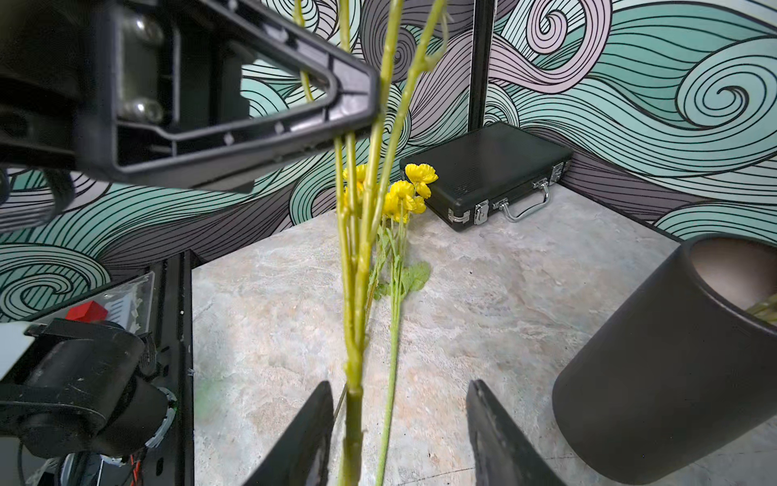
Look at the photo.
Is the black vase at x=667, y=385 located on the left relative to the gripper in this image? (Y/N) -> N
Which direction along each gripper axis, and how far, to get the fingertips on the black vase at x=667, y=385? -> 17.2 centimeters to the right, 6.7 centimeters down, 5.5 centimeters forward
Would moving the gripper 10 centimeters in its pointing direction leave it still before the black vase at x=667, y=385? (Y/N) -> N
